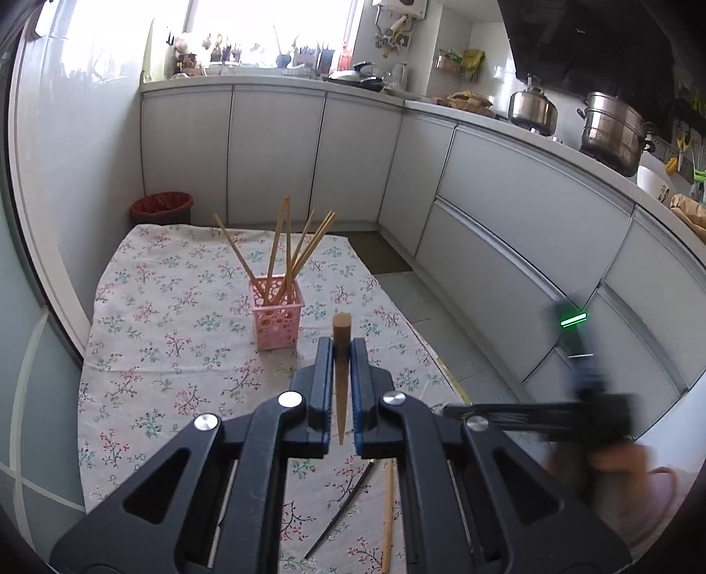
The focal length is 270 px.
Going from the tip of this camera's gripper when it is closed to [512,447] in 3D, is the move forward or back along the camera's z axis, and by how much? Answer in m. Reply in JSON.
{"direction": "back", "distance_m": 0.079}

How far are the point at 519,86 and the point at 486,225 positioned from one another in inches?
39.07

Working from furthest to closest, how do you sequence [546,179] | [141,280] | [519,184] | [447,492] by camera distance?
[519,184] → [546,179] → [141,280] → [447,492]

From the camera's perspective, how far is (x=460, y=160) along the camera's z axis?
0.885 metres

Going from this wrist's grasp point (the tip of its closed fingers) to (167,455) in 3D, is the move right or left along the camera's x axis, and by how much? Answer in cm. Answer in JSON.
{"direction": "left", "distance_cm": 4.5}

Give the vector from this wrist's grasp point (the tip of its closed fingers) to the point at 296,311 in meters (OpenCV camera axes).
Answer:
(-0.066, 0.011, 0.258)

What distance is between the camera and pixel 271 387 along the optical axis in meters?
0.369

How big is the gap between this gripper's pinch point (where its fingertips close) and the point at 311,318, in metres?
0.378

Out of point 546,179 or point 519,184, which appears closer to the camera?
point 546,179

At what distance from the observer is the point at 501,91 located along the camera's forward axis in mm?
1071

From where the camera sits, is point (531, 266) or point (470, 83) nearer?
point (531, 266)

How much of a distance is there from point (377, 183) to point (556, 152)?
0.936 metres

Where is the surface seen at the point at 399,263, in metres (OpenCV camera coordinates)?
(0.288, -0.079, 1.337)

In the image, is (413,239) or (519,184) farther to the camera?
(413,239)

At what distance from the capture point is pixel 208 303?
1.557 feet

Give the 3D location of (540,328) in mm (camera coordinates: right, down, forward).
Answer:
(597, 148, 647)

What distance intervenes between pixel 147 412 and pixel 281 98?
1132 millimetres

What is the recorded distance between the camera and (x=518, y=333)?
2.402 feet

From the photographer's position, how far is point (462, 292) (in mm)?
974

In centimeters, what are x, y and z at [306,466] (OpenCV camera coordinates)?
(-4.5, 23.5, 28.0)

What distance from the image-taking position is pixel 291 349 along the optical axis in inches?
17.13

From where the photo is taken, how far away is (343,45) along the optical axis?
4.143ft

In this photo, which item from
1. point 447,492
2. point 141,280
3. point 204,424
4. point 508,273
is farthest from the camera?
point 508,273

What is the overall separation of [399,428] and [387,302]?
50.5 centimetres

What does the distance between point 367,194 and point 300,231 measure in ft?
1.312

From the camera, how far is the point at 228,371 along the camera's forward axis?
1.227ft

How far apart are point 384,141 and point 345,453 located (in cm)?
128.9
